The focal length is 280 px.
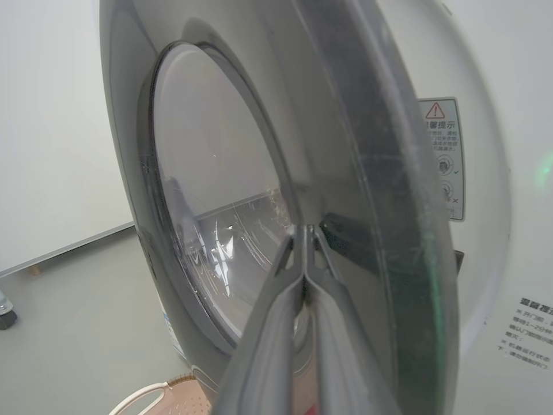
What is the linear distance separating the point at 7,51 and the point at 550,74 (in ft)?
3.667

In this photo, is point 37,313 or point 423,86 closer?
point 423,86

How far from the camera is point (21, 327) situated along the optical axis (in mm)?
710

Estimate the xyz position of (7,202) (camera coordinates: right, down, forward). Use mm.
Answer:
(-785, -14, 846)

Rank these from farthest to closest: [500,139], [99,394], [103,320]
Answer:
[103,320] → [99,394] → [500,139]

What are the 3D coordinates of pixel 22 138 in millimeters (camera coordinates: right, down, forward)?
(-727, -199, 831)

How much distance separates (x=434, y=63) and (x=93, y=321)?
0.873m

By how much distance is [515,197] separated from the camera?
0.139 meters

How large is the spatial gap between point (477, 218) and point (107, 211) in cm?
117.5

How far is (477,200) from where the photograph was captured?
16.3 centimetres

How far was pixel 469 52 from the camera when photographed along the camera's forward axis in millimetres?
135

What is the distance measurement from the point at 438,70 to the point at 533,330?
6.26 inches

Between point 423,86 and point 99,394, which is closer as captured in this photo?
point 423,86

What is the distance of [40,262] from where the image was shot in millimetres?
954

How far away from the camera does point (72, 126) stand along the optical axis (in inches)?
35.91

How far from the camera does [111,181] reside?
41.56 inches

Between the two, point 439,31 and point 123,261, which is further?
point 123,261

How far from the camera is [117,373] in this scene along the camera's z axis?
60.0 centimetres

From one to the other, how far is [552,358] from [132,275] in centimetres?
95.4

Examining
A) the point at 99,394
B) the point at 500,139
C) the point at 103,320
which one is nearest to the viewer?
the point at 500,139

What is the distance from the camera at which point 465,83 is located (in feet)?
0.480

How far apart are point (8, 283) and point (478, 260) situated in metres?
1.172

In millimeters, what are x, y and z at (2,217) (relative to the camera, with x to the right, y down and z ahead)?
(-801, 30, 847)
